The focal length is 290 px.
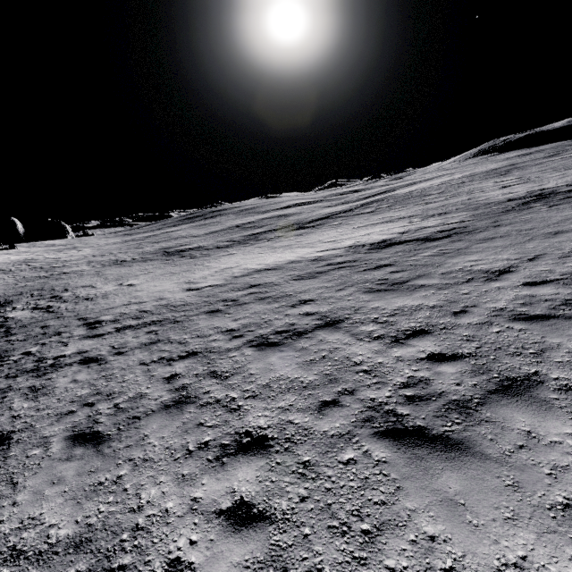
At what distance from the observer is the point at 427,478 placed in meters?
3.33

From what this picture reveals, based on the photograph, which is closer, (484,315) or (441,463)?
(441,463)

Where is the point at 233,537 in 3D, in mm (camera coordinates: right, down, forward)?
(-586, 2818, 3203)

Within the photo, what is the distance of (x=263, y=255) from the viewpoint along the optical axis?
21.1 metres

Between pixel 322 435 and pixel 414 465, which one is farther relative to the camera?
pixel 322 435

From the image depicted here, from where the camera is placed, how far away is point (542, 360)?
4.65 metres

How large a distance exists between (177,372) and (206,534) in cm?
426

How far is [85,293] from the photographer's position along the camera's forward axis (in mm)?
19938

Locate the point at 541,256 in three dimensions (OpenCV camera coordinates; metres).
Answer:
(7.70, -0.88, 8.62)

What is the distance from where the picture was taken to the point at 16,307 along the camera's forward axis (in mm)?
19453

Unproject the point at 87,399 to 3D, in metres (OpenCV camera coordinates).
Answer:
(-4.75, 2.70, 6.83)

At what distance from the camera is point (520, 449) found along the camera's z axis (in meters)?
3.40

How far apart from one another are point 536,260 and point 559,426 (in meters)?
6.82

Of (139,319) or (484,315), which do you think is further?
(139,319)

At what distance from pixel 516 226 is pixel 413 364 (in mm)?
10713

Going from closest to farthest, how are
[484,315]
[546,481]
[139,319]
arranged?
[546,481], [484,315], [139,319]

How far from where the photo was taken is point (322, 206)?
5197cm

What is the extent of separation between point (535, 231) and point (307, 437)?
12.1m

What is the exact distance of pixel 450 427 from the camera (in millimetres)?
3891

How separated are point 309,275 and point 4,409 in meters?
10.7

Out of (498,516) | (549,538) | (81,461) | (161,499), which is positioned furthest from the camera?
(81,461)

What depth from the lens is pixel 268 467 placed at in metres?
3.95

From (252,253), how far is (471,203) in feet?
51.7
